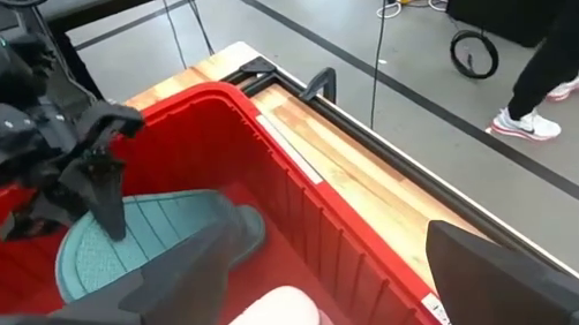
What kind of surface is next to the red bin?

A light wooden tabletop

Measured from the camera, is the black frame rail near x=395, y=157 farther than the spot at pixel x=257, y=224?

yep

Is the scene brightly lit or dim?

The scene is brightly lit, so the bin and the floor are easy to see.

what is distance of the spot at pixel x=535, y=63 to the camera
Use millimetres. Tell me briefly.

Estimated at 1460 millimeters.

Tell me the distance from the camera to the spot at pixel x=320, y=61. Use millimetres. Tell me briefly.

It's about 2216 millimeters away.

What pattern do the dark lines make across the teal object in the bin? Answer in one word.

Stripes

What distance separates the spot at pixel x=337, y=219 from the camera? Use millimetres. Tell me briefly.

It's about 370 millimeters away.

